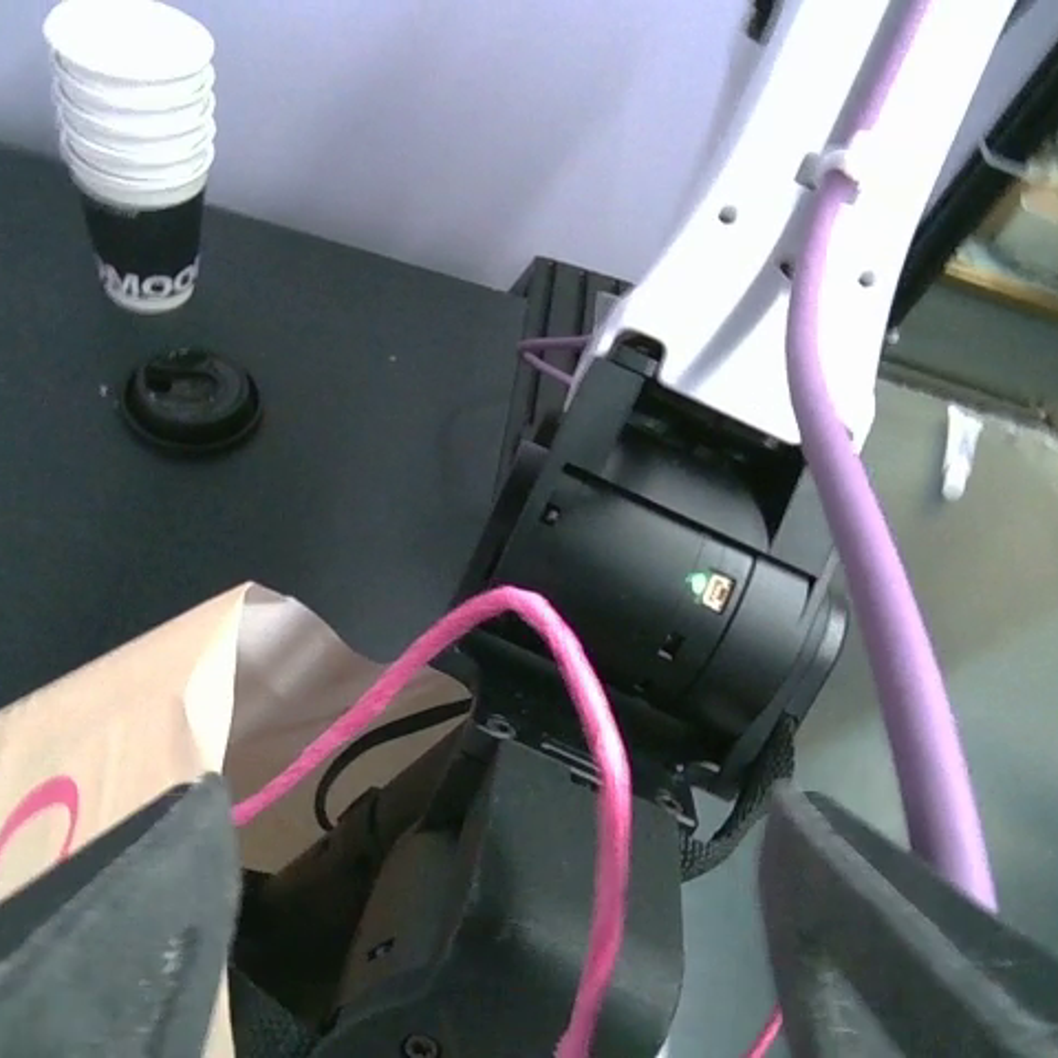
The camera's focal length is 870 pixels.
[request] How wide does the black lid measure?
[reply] 0.084 m.
